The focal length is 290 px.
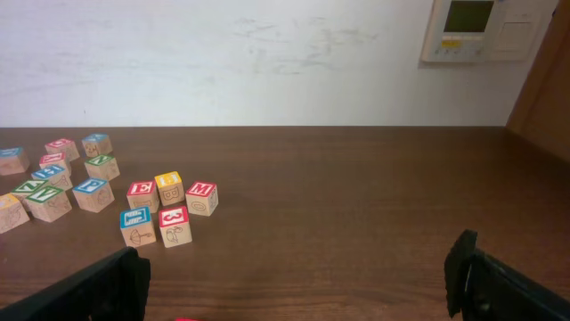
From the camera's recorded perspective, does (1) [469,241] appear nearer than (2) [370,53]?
Yes

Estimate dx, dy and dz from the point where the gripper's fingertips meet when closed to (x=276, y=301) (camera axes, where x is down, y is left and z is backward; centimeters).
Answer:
(9.9, 0.5, -17.5)

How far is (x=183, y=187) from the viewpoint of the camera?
0.42 m

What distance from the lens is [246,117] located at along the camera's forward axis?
24.25 inches

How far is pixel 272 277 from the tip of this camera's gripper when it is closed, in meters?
0.22

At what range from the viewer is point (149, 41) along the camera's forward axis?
52.9cm

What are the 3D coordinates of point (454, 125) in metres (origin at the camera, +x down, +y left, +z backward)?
(-0.079, -0.397, -0.662)

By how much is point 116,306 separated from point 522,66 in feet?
2.62

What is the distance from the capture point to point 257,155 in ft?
1.68

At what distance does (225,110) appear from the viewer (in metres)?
0.60

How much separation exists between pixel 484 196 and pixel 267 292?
354mm

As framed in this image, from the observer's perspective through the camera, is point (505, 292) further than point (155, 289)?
No

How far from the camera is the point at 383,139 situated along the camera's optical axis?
587 mm

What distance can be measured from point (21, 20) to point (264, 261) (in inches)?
23.15

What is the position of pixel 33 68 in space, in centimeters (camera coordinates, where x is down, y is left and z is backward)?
(-17.1, 46.7, -53.7)

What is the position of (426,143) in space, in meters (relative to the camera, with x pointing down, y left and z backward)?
(-0.033, -0.288, -0.577)

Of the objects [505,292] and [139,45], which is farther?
[139,45]

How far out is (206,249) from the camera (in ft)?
1.06

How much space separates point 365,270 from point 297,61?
1.340 ft

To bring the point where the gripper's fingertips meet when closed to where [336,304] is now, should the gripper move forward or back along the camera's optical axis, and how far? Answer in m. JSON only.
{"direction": "forward", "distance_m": 0.175}

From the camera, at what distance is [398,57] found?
0.58 m

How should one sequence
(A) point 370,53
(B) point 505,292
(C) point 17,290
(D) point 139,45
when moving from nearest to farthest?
(B) point 505,292 < (C) point 17,290 < (D) point 139,45 < (A) point 370,53

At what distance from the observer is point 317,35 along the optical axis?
54.4cm

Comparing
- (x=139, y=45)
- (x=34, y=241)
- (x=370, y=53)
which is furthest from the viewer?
(x=370, y=53)

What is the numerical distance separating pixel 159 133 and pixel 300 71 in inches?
12.20

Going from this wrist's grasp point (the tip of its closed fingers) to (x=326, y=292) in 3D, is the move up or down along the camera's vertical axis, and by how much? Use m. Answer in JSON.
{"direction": "down", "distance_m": 0.095}

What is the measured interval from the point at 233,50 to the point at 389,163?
1.161ft
